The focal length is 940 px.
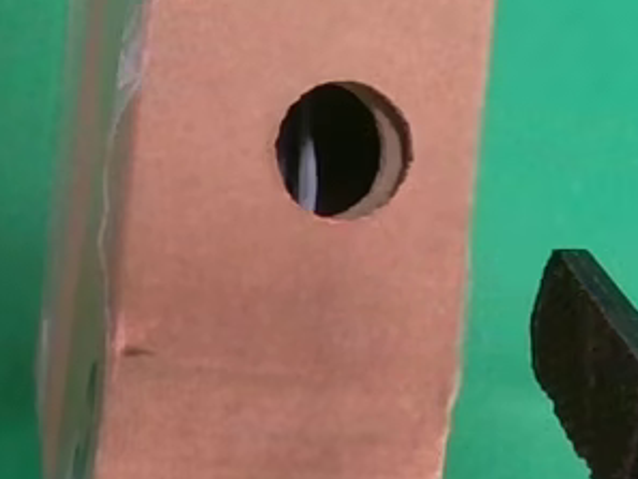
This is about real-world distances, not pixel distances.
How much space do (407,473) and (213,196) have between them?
0.05 metres

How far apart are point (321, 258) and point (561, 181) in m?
0.30

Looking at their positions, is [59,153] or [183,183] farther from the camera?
[59,153]

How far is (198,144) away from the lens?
0.403ft

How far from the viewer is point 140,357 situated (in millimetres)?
123

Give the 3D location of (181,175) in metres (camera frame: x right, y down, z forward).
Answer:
(-0.018, -0.009, 0.123)

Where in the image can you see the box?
(278, 192)

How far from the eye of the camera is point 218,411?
126 millimetres

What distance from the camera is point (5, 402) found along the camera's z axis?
0.35 m

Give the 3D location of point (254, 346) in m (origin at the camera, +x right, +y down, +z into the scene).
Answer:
(-0.009, 0.014, 0.127)

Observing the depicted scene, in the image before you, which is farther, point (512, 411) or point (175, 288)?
point (512, 411)

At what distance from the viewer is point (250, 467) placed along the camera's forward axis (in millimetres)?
128

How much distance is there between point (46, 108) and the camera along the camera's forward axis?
0.35m

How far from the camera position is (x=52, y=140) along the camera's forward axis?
35.2 centimetres

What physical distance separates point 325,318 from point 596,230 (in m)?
0.30

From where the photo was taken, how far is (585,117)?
0.41 meters

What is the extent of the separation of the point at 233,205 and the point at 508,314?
0.29 m
